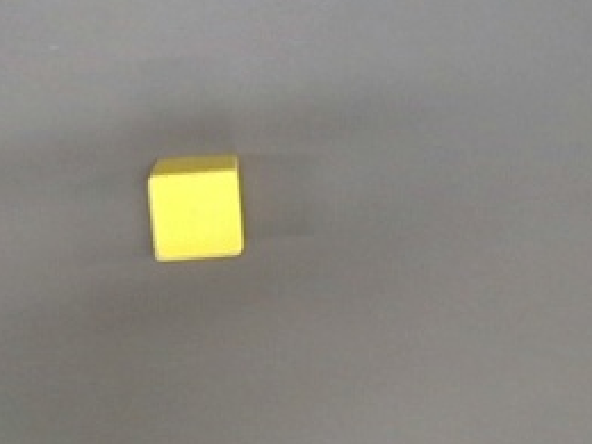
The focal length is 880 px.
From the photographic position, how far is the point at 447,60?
0.528 meters

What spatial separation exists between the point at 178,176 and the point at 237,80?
0.075m

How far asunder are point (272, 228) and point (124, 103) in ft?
0.390

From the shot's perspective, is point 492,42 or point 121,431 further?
point 121,431

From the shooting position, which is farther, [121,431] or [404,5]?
[121,431]

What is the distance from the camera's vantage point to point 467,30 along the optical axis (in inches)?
20.64

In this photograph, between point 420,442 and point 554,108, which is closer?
point 554,108

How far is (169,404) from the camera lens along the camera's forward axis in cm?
58.0

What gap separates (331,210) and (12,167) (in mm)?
197

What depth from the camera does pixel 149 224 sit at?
546mm

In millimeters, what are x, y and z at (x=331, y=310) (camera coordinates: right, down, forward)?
(22, 56, 569)

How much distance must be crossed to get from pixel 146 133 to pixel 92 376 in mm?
164

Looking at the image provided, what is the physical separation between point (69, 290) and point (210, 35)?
18.3cm

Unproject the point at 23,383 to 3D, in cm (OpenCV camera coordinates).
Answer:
(-17.5, 10.4, 57.1)

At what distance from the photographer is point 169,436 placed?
0.587 metres

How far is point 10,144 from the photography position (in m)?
0.527

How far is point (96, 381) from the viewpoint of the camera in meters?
0.573

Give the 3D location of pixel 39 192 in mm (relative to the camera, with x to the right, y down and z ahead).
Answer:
(-157, -18, 536)

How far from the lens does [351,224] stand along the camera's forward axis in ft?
1.817

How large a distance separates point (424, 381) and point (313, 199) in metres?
0.145

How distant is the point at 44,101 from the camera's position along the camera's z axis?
0.521m
